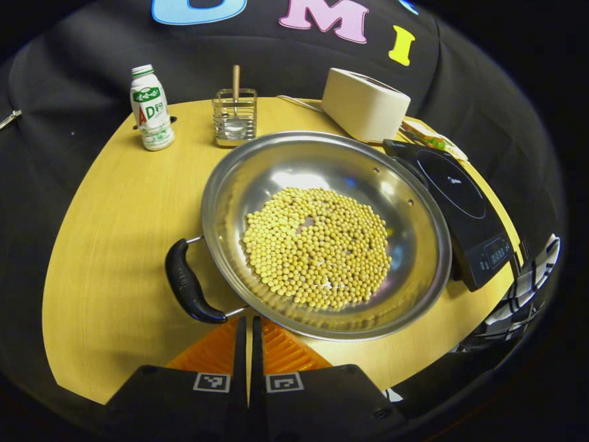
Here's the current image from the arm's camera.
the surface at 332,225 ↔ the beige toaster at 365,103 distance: 326 millimetres
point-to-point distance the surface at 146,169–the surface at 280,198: 239 millimetres
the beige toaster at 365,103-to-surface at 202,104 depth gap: 118 millimetres
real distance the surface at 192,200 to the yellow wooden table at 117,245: 124 millimetres
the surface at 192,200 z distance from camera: 261 millimetres
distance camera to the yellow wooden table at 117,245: 191 millimetres
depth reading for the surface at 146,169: 282 millimetres
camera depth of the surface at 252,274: 202 millimetres
